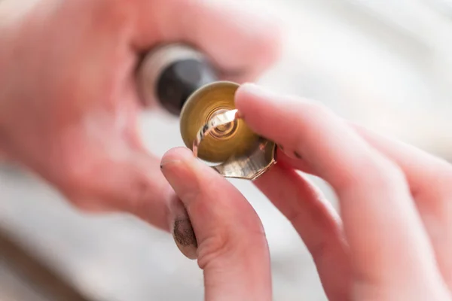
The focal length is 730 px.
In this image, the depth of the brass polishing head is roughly 205 mm.
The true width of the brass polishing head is 21 mm.
